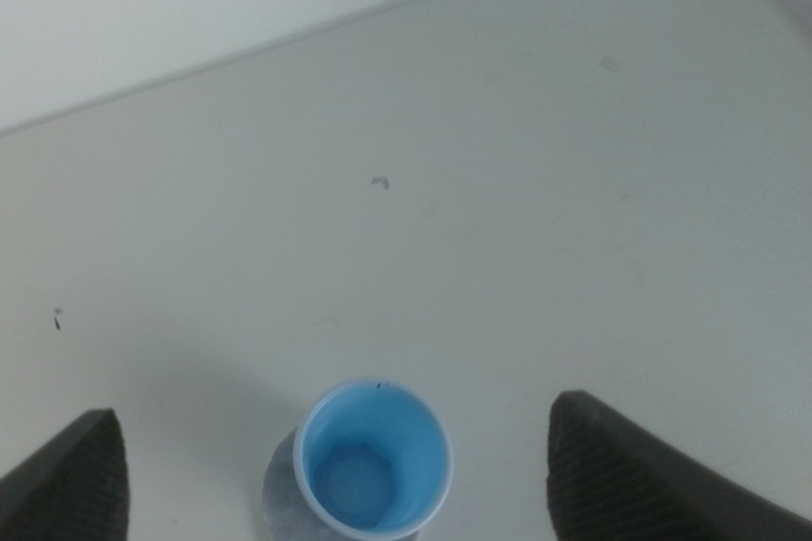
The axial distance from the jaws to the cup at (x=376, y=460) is 8 inches.
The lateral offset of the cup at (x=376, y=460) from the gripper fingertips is 1 inch to the right.
